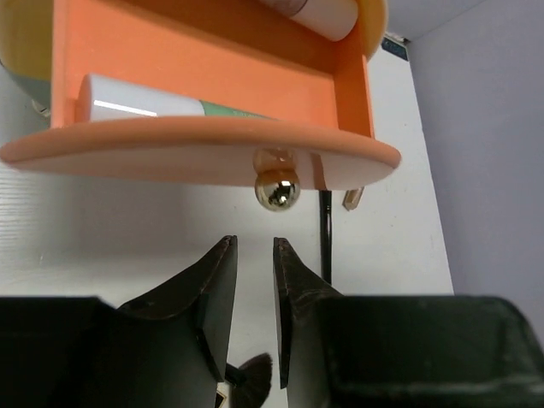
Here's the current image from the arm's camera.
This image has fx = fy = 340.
Q: At which pixel can you see the orange drawer, and how far away, in centimeters?
A: (197, 152), 12.2cm
Q: Which one is less deep in the scene, the point at (362, 192) or the point at (439, 266)?
A: point at (362, 192)
Q: how far between the point at (291, 115) and the point at (322, 83)
(Unit: centimeters) Just the number.
A: 4.5
